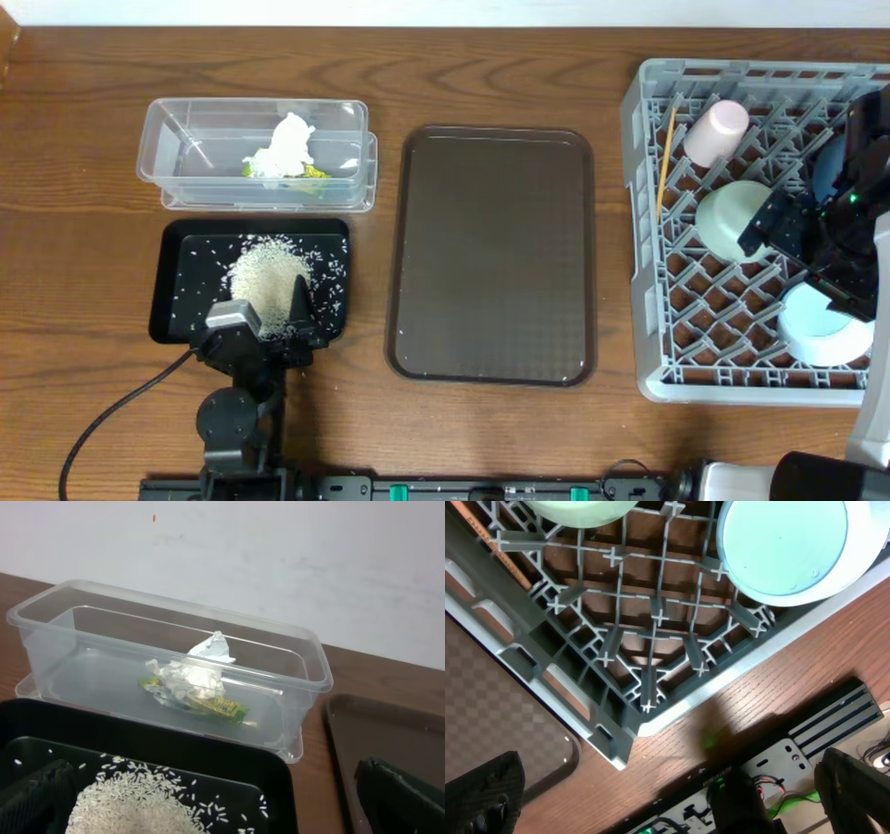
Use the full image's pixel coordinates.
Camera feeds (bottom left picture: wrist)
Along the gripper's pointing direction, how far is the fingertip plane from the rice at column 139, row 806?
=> 10.2 centimetres
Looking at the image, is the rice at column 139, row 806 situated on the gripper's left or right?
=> Left
